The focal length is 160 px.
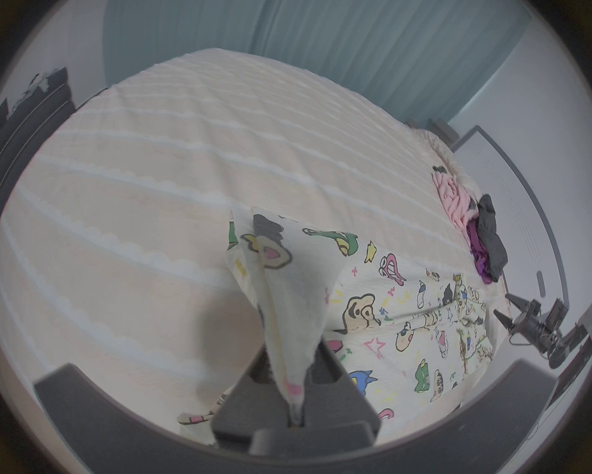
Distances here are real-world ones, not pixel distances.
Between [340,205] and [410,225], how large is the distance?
6.61 inches

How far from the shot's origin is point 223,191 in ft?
0.54

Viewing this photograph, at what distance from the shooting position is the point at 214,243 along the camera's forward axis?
0.14 metres

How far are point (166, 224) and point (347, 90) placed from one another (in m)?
1.07

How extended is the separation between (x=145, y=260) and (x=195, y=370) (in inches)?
3.92

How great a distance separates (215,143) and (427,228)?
16.70 inches

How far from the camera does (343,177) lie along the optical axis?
252 millimetres

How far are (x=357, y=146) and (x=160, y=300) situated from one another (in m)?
0.43

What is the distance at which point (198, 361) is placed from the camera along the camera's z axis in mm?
94

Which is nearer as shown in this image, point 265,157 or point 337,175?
point 265,157

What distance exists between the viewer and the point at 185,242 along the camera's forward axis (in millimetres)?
129

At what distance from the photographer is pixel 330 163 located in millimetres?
258

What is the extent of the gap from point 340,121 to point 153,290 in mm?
510

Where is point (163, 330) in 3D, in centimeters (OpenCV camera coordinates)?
(-10.3, 7.3, 9.4)

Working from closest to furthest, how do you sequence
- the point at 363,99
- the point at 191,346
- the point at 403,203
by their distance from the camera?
the point at 191,346, the point at 403,203, the point at 363,99

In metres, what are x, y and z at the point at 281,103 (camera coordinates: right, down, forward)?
(-0.033, -0.309, 0.314)

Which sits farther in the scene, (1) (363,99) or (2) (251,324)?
(1) (363,99)

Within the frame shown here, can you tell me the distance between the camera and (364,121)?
1.568 ft

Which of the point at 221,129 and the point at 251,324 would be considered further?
the point at 221,129

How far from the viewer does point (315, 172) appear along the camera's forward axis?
23.2 cm

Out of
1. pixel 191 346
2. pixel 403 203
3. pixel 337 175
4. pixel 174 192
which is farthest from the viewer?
pixel 403 203

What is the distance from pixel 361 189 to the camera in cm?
25.7

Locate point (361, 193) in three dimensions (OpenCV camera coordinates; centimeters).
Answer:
(10.7, -7.0, 25.1)
